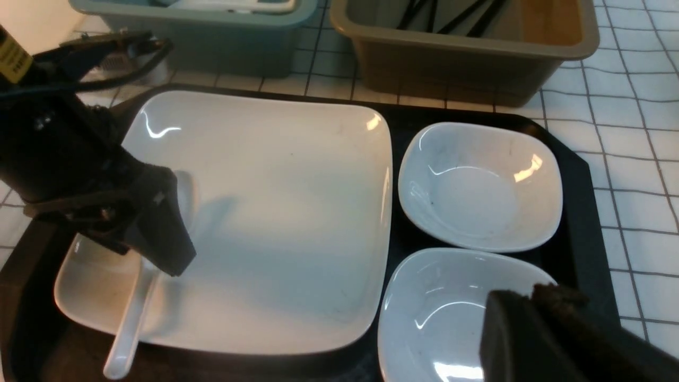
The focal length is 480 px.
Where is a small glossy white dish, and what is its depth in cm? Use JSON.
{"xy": [479, 176], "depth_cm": 43.6}
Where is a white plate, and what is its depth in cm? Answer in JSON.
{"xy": [274, 293], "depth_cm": 37.2}
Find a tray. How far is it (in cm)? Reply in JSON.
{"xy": [53, 350], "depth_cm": 34.5}
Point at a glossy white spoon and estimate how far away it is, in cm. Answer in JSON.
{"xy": [123, 349], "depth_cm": 33.5}
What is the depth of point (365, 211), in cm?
41.5
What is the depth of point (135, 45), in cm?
32.8
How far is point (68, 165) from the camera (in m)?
0.28
